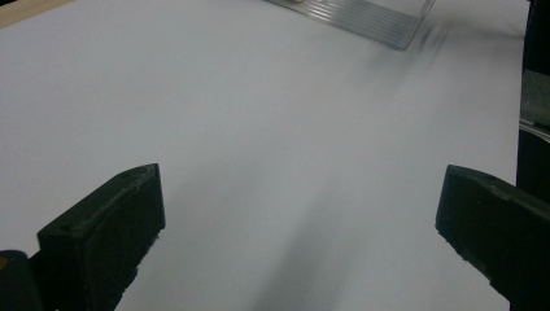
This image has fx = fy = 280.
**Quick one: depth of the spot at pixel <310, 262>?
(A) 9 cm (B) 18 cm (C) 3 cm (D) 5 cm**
(B)

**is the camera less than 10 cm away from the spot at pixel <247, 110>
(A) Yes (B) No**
(B)

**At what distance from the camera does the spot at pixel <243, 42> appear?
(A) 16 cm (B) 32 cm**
(B)

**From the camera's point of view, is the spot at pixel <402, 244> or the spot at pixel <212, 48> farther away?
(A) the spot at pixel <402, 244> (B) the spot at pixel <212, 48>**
(B)

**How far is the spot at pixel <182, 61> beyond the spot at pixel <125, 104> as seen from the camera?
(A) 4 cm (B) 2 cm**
(A)

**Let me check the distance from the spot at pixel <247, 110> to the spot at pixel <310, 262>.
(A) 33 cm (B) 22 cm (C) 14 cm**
(C)

